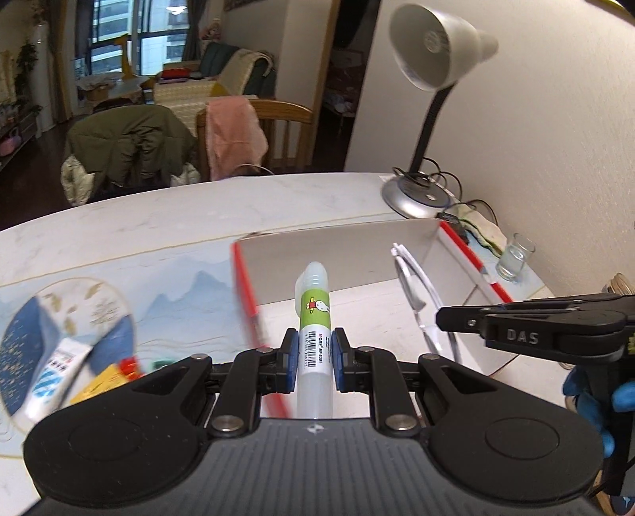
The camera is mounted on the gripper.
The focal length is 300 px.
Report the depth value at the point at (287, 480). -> 4.3cm
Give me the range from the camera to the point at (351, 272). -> 39.9cm
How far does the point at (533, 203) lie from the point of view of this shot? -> 56.0cm
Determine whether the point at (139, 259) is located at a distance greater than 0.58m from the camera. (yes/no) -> no
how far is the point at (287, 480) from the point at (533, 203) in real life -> 76.2cm
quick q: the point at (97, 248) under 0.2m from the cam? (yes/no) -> no
